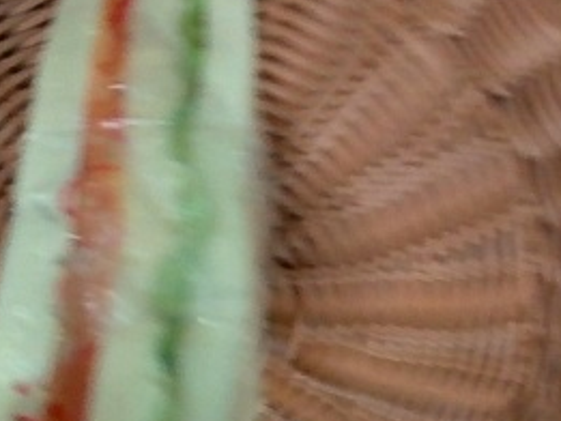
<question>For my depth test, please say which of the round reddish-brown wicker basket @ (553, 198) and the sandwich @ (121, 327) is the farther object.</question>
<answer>the round reddish-brown wicker basket</answer>
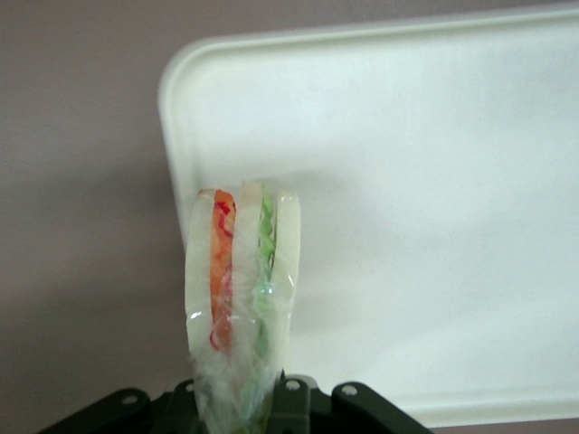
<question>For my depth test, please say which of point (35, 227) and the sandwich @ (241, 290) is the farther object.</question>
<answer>point (35, 227)</answer>
